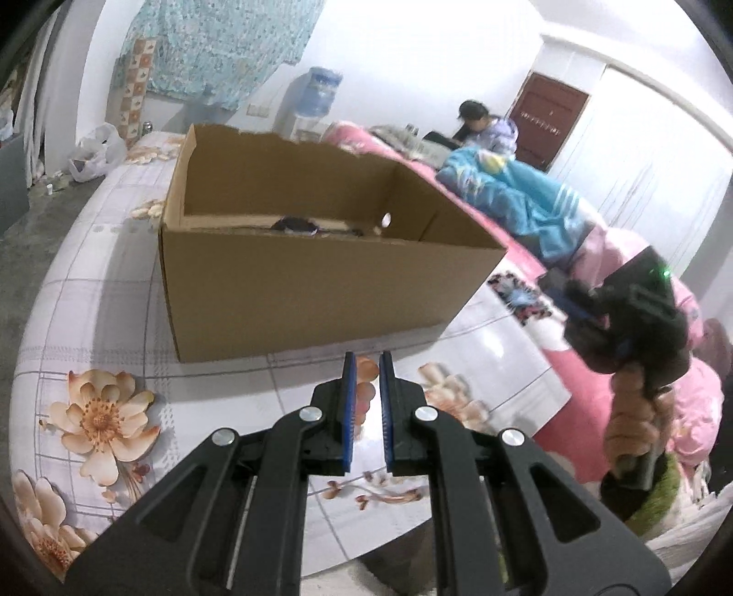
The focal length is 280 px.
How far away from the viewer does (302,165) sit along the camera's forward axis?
0.32 m

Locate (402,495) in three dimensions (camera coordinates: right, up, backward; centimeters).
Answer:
(2.3, -14.3, -15.9)

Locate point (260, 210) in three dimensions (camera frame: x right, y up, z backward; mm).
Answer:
(-139, 105, -332)

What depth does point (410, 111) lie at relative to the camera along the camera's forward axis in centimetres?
206.9

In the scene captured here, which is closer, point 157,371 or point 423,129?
point 157,371

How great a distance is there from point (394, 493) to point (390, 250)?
16.8 centimetres

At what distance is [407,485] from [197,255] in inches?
7.79

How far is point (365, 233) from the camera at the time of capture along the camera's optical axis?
410 millimetres

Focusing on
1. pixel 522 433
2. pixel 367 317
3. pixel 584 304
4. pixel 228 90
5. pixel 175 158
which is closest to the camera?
pixel 522 433

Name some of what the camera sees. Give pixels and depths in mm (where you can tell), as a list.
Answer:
- water dispenser [319, 96]
- patterned cloth [206, 46]
- pink-orange bead bracelet [365, 394]
- flower-print table [106, 321]
- person [481, 126]: 1588 mm
- open cardboard box [321, 284]: 172 mm

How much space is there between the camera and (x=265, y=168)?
297mm

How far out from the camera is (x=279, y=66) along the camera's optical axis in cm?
142.7

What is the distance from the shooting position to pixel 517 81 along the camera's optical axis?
2.14 m

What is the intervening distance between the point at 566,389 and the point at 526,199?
0.57m

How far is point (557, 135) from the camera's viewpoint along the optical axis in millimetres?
2057

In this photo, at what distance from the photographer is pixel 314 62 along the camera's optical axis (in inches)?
58.84

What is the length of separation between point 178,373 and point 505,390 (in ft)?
1.03

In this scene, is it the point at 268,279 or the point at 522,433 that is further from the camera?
the point at 268,279
